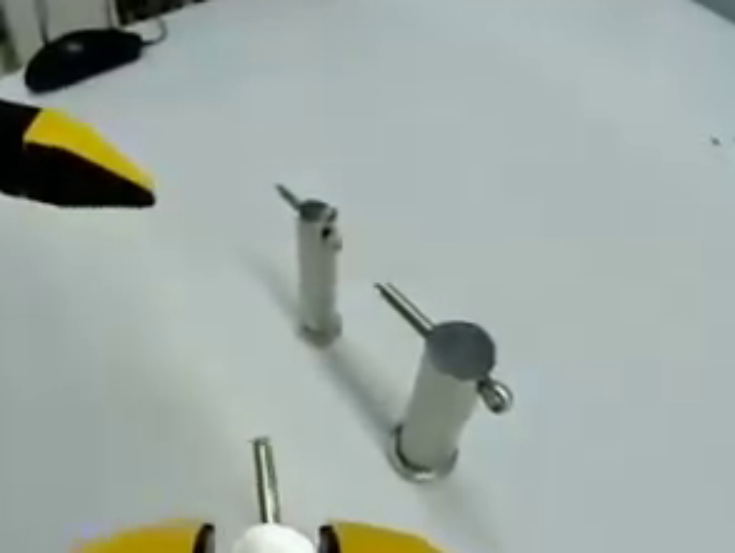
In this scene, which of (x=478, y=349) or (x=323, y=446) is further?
(x=323, y=446)

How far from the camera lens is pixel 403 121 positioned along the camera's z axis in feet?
1.095

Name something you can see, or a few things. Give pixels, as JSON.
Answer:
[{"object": "cotter", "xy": [266, 479]}]

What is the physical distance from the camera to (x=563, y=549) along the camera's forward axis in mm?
159

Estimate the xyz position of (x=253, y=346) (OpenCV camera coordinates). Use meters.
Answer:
(-0.046, 0.028, 0.209)

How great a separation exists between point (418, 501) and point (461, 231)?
0.138 meters

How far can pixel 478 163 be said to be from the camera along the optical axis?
30.5cm

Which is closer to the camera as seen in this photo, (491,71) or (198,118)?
(198,118)

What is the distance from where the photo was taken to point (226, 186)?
0.279 meters

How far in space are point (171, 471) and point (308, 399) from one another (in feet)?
0.189

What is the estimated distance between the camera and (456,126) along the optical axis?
13.09 inches

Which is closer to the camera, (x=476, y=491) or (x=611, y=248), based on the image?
(x=476, y=491)

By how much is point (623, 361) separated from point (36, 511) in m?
0.245

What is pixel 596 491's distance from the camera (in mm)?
174

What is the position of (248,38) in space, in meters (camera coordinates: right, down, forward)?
(-0.097, -0.212, 0.429)

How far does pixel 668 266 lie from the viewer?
0.258m

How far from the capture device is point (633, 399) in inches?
7.94

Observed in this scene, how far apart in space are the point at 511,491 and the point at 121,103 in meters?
0.354
